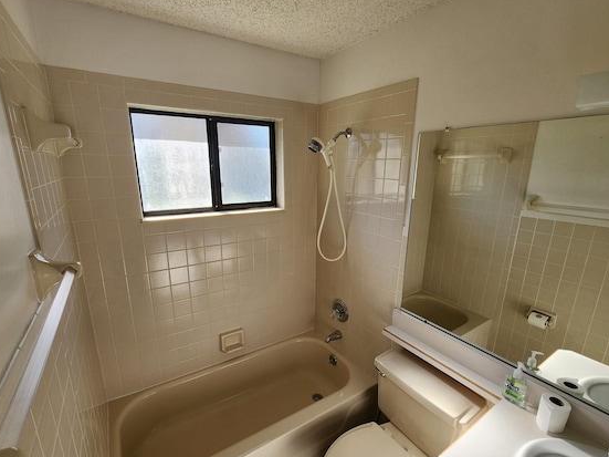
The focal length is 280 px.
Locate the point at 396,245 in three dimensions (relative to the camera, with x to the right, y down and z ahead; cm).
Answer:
(52, 10, 159)

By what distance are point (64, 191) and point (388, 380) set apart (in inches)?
75.6

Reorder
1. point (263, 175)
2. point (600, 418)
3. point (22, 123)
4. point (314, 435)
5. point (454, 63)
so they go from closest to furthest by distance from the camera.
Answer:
1. point (22, 123)
2. point (600, 418)
3. point (454, 63)
4. point (314, 435)
5. point (263, 175)

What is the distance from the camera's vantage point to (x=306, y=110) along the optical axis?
6.52 feet

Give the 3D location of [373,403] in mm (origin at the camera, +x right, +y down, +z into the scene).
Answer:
(453, 1163, 1814)

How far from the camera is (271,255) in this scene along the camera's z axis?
2.05 meters

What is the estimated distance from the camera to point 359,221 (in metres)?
1.81

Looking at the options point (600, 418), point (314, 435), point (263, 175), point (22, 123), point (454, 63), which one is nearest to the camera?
point (22, 123)

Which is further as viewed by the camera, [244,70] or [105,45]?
[244,70]

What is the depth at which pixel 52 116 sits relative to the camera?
1302 millimetres

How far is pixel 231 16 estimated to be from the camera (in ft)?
4.60

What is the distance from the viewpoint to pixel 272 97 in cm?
185

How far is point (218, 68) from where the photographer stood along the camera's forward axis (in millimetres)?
1653

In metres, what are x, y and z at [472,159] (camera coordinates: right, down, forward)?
(0.79, -0.32, 1.33)

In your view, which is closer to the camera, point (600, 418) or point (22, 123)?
point (22, 123)

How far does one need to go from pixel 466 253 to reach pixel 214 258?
58.3 inches

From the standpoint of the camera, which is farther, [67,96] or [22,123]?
[67,96]

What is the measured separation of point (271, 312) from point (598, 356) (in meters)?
1.76

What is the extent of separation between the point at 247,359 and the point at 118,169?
1521mm

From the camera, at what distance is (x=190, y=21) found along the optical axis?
1.46 meters

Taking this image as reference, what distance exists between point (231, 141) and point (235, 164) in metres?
0.15

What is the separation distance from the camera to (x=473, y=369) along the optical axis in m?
1.28

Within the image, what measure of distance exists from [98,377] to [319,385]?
4.80 ft
